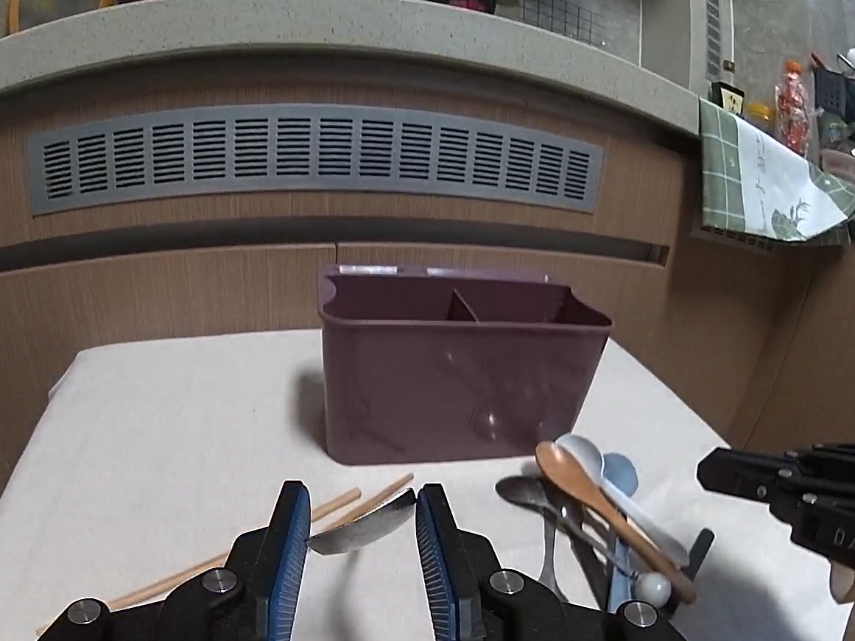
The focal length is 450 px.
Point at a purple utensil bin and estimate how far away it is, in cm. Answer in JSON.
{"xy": [442, 365], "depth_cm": 25.7}
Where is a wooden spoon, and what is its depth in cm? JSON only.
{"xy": [561, 468], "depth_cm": 26.6}
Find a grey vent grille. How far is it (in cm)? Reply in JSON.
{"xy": [238, 146], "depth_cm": 35.3}
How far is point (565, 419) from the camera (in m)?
0.296
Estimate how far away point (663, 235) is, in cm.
47.7
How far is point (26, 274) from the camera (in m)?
0.361
